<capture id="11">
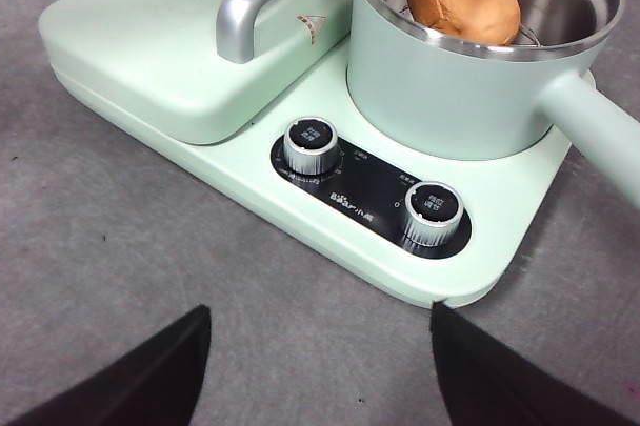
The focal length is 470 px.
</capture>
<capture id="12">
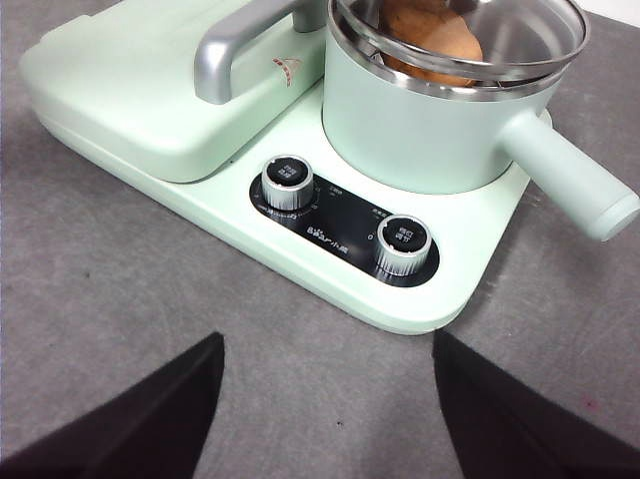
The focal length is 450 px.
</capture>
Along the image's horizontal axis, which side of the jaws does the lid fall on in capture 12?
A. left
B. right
B.

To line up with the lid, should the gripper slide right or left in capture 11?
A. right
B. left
B.

